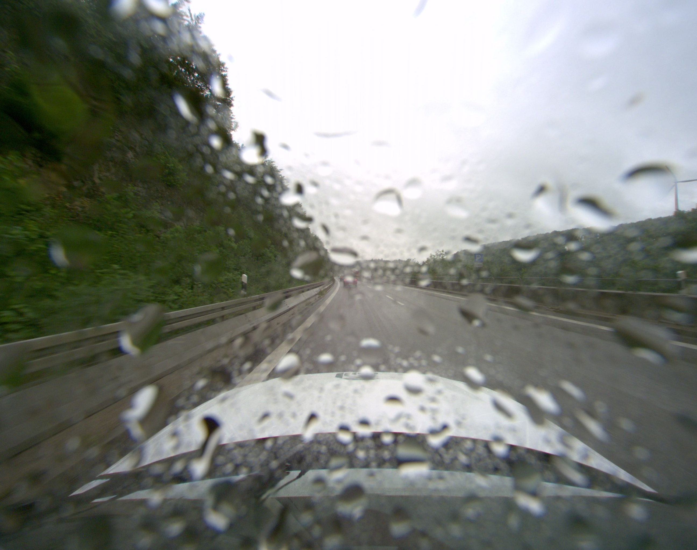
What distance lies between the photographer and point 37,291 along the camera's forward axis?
14.0 feet

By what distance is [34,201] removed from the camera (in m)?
6.00

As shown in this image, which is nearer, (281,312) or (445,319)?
(445,319)

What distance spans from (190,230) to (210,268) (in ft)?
15.5

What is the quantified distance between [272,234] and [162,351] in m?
33.5

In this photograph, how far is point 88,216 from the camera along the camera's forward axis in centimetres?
771

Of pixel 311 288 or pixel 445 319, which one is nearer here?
pixel 445 319

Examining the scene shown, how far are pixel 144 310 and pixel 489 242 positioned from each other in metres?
18.4

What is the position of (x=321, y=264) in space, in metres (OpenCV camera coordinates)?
(-7.97, -2.36, 65.75)

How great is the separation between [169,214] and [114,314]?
1122 centimetres

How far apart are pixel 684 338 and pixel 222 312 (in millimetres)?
10137

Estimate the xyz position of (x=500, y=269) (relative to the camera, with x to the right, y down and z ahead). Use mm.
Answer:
(14885, -368, 26339)

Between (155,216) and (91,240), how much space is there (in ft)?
19.4

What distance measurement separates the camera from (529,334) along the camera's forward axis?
6443mm

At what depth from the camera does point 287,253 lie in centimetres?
3612

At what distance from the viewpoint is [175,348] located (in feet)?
13.9

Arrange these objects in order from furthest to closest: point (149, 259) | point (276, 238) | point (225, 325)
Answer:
1. point (276, 238)
2. point (149, 259)
3. point (225, 325)

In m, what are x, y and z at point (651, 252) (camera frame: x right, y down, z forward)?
(16.60, -1.15, 14.53)

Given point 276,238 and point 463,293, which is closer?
point 463,293

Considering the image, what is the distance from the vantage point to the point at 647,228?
14.3m

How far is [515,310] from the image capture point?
10.3m

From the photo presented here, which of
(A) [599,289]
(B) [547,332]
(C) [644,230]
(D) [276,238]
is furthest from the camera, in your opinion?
(D) [276,238]

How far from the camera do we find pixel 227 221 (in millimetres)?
18822
